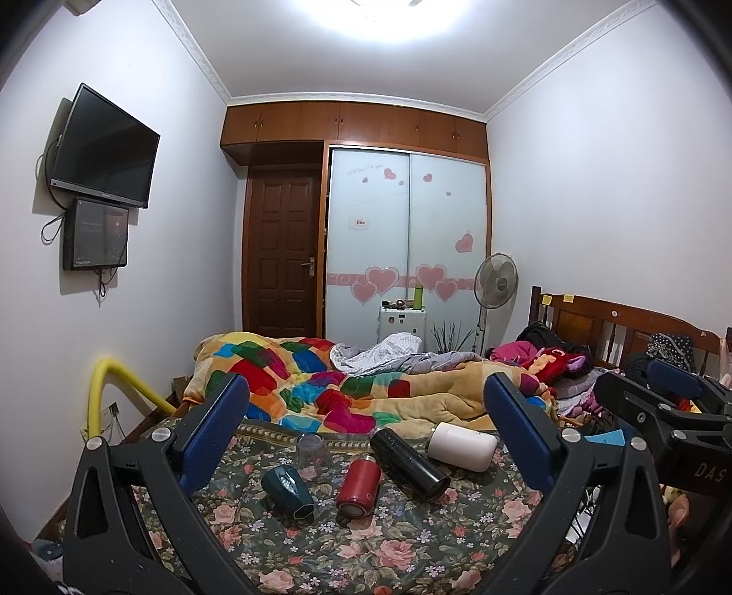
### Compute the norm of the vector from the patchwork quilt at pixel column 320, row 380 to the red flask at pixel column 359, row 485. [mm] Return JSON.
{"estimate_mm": 680}

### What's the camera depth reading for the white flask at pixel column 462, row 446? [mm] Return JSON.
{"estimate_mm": 467}

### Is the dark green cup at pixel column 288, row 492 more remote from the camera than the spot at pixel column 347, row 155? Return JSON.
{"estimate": false}

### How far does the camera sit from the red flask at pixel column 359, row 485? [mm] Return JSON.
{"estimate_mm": 387}

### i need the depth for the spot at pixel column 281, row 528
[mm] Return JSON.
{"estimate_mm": 322}

